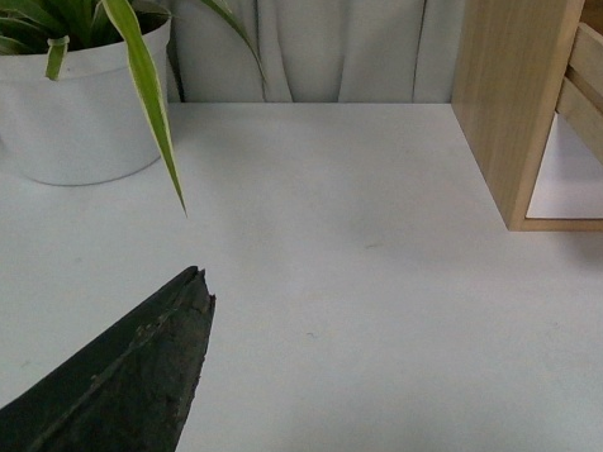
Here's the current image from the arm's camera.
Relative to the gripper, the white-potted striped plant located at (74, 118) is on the left.
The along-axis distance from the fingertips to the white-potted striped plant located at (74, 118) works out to thirty-two centimetres.
